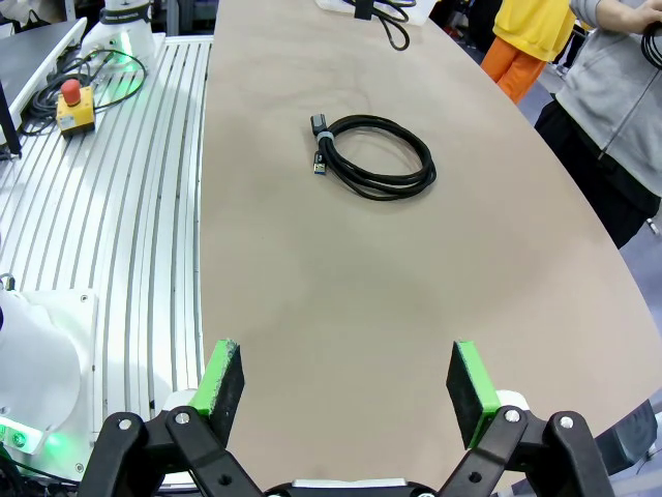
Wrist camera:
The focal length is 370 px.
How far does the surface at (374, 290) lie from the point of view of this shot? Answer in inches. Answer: Around 13.6in.
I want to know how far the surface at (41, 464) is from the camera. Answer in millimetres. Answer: I'd say 275mm.
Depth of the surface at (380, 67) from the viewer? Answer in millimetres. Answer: 622mm.
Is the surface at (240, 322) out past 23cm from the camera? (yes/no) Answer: yes
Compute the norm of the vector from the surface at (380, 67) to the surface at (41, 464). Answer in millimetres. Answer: Close to 786mm.
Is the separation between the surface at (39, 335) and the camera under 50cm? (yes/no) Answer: yes
